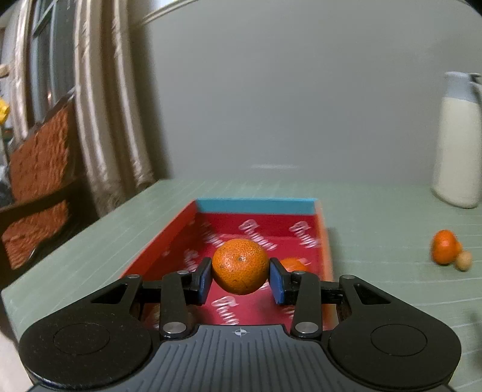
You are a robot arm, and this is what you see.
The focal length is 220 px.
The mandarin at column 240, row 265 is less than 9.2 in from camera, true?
yes

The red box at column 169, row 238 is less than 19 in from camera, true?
yes

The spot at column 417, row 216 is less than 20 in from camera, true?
yes

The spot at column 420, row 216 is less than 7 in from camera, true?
no

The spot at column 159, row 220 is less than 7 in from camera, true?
no

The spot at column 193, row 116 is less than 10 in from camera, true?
no

